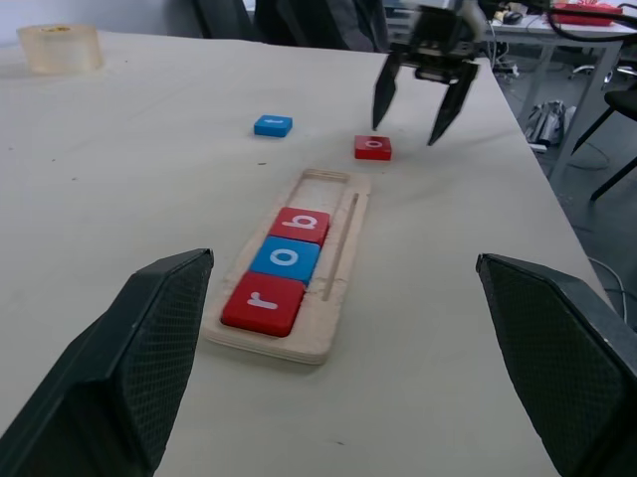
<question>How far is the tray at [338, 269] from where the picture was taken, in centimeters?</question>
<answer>19.9 centimeters</answer>
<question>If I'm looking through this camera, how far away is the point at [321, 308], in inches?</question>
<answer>6.9 inches</answer>
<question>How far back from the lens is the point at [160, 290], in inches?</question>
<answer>2.8 inches</answer>
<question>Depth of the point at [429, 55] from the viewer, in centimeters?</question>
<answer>32.2 centimeters</answer>
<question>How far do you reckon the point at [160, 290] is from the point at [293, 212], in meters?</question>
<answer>0.168 meters</answer>
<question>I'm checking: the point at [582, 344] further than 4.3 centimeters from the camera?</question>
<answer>Yes</answer>
